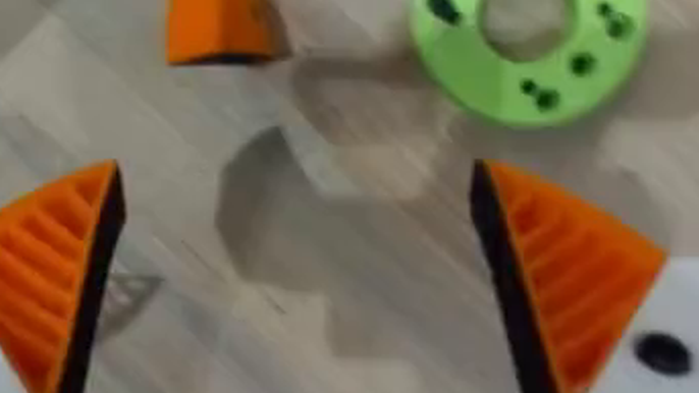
true distance the surface at (347,318) to the surface at (406,239): 0.046 m
distance from camera to the surface at (304,294): 0.344 m
distance camera to the surface at (347,318): 0.344 m
the surface at (84,43) depth: 0.335 m
